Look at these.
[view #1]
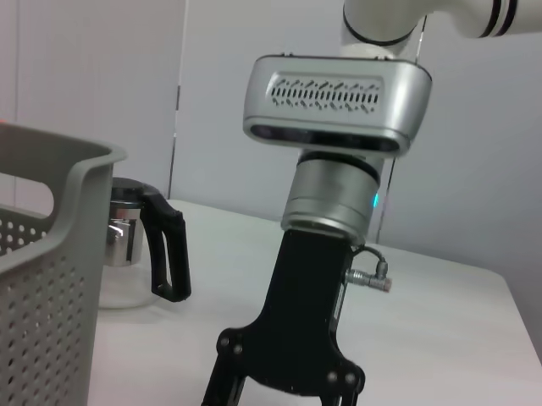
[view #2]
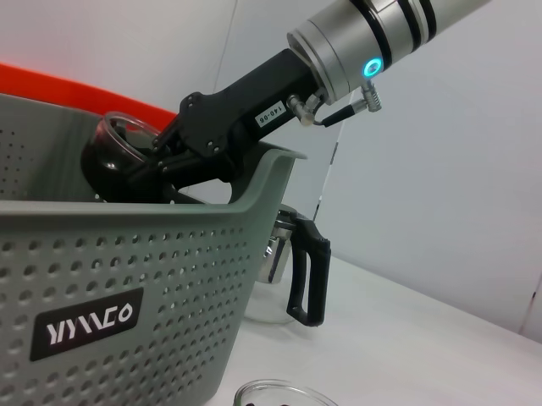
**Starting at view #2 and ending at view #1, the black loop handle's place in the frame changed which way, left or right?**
left

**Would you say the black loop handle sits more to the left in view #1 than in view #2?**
yes

